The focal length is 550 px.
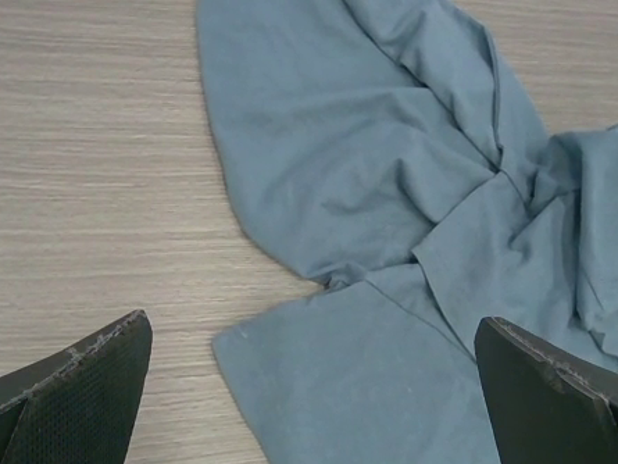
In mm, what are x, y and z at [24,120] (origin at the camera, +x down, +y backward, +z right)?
(-79, -399, -203)

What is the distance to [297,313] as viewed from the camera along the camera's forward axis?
37.7 cm

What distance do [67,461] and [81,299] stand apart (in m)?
0.28

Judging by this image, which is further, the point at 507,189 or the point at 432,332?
the point at 507,189

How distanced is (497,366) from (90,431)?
3.69 inches

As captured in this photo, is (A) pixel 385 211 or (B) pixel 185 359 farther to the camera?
(A) pixel 385 211

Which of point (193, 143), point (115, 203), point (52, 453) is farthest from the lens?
point (193, 143)

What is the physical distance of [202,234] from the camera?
1.276 feet

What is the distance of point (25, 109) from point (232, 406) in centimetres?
25.9

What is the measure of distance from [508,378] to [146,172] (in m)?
0.33

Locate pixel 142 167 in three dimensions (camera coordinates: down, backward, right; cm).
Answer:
(-4.6, -40.0, -12.0)

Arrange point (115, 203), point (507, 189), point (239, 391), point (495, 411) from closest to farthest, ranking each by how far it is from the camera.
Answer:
point (495, 411)
point (239, 391)
point (115, 203)
point (507, 189)

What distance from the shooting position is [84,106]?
1.349ft

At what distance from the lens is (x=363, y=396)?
1.196ft

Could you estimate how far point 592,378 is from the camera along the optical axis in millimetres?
95

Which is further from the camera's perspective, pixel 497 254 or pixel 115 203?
pixel 497 254

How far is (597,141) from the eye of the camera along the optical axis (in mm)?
386

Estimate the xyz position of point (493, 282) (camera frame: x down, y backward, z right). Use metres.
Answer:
(0.039, -0.410, 0.141)

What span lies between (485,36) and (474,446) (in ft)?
1.17

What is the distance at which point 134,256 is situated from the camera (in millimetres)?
375

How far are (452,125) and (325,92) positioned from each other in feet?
0.36

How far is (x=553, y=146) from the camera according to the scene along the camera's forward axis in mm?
430

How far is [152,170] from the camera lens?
1.315 feet
